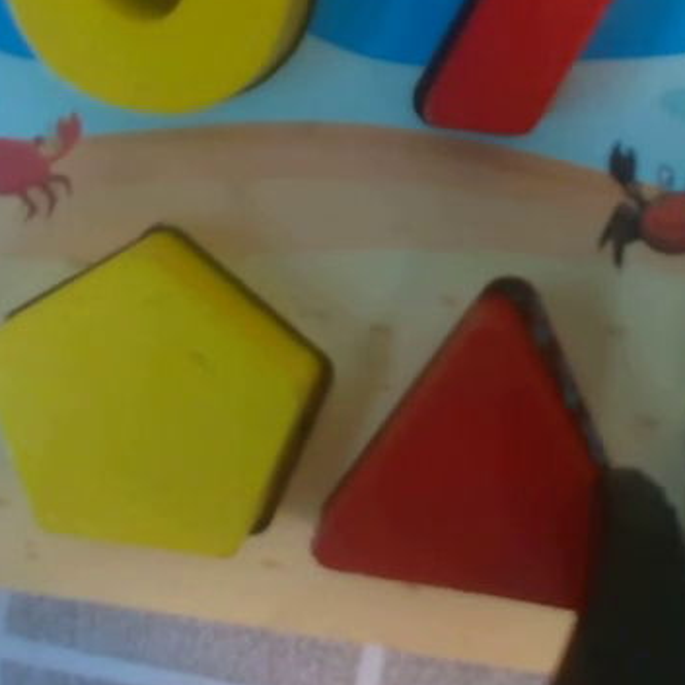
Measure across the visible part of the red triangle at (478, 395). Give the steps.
True size ≈ 3.5 cm
Endpoints: (447, 586), (497, 284)
Apparent size = √((497 - 447)² + (586 - 284)²) = 306 px
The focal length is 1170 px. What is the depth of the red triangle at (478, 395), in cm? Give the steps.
Distance = focal length · true size / apparent size = 1170 · 3.5 / 306 = 13.4 cm
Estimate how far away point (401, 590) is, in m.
0.140
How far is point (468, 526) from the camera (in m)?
0.130
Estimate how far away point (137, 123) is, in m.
0.127
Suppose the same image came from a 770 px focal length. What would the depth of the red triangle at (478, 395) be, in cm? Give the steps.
Distance = focal length · true size / apparent size = 770 · 3.5 / 306 = 8.8 cm
